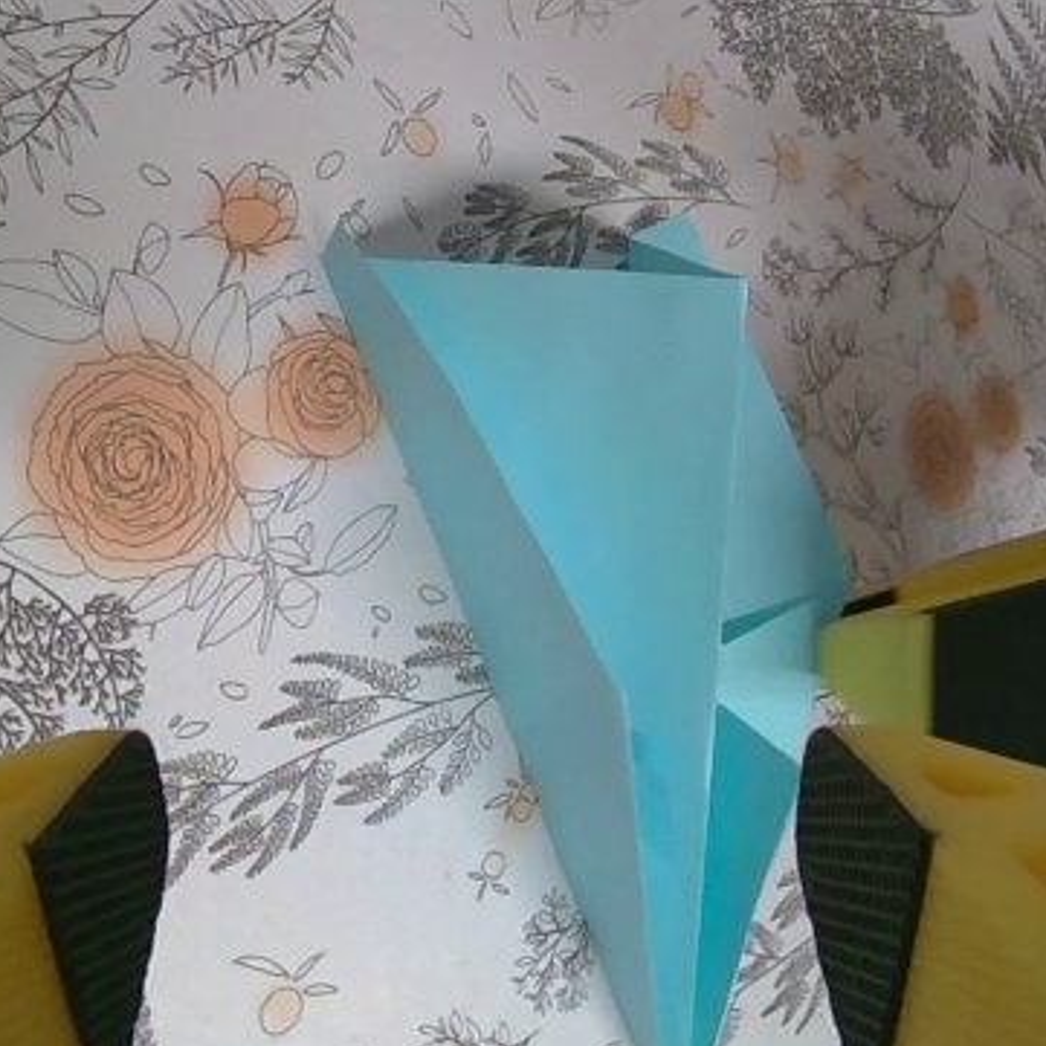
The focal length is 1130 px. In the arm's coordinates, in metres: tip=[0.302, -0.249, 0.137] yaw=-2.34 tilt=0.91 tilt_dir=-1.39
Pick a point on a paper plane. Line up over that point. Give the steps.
Paper plane: pixel (633, 531)
Spot straight below the gripper: (47, 721)
Error right in the picture ≈ 0.104 m
Error up in the picture ≈ 0.034 m
Picture right, in the arm's axes = (cos(yaw), sin(yaw)) = (cos(-2.34), sin(-2.34)) = (-0.696, -0.718)
Picture up, in the arm's axes = (-sin(yaw), cos(yaw)) = (0.718, -0.696)
Move = error right × picture right + error up × picture up = 0.104 × (-0.696, -0.718) + 0.034 × (0.718, -0.696) = (-0.048, -0.098) m
Target = tip + move = (0.302, -0.249) + (-0.048, -0.098) = (0.254, -0.347) m
Distance to move = √((-0.048)² + (-0.098)²) = 0.109 m
Lined up before moving (within 0.02 m)? 0.109 ≥ 0.02, so no
